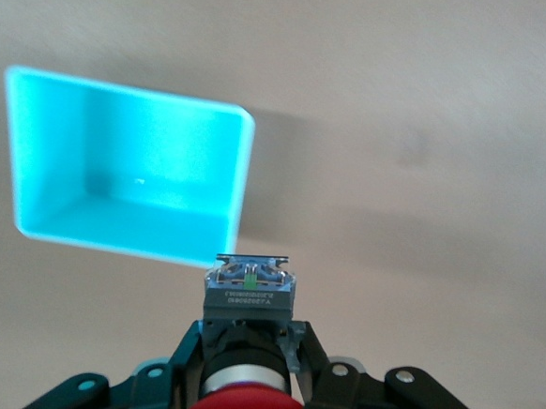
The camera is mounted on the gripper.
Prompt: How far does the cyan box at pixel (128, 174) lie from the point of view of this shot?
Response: 30.0 centimeters.

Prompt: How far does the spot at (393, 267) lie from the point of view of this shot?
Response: 32.3 centimeters.

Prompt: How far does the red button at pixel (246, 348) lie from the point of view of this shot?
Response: 12.1 centimeters.

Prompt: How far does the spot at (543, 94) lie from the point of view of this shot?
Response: 27.2 centimeters.

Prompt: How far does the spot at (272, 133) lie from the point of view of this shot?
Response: 28.7 centimeters.

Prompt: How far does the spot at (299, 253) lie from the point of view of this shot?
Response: 32.1 centimeters.

